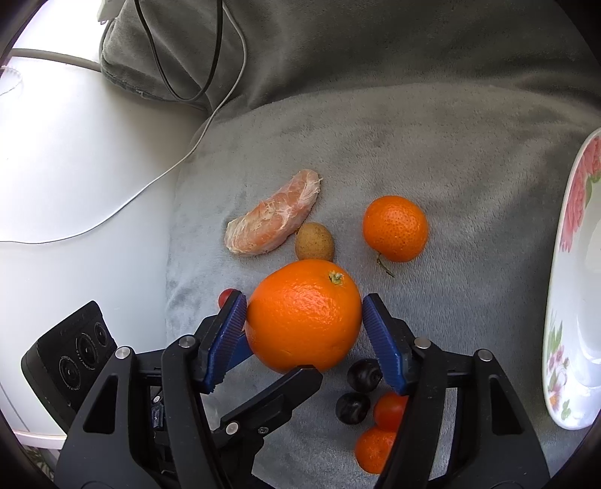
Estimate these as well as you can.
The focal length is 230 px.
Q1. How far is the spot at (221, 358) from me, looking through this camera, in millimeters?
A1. 78

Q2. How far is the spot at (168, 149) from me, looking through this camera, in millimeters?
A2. 282

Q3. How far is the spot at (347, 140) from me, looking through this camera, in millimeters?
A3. 152

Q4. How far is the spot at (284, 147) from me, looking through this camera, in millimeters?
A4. 186

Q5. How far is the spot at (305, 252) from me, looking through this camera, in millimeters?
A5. 144

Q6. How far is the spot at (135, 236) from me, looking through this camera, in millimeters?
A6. 267

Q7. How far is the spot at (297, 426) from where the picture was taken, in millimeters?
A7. 151

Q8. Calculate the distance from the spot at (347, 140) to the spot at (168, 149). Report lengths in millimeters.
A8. 270

